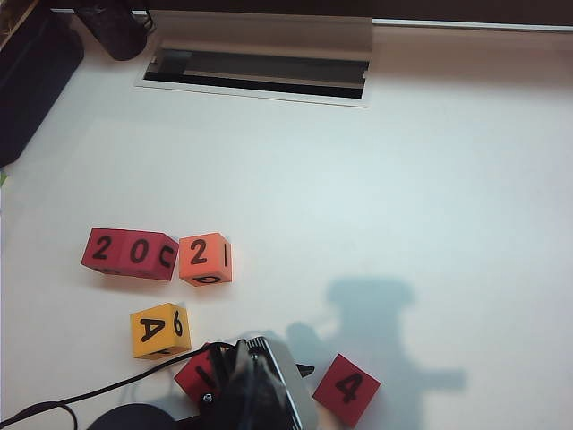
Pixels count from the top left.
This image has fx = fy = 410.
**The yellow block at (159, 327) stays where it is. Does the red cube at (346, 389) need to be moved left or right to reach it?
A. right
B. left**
B

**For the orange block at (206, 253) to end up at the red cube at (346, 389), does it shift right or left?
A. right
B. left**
A

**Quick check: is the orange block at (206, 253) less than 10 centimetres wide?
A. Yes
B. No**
A

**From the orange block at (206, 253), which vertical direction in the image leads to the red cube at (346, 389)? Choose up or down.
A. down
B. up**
A

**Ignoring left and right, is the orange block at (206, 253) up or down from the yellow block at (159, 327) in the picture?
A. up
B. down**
A

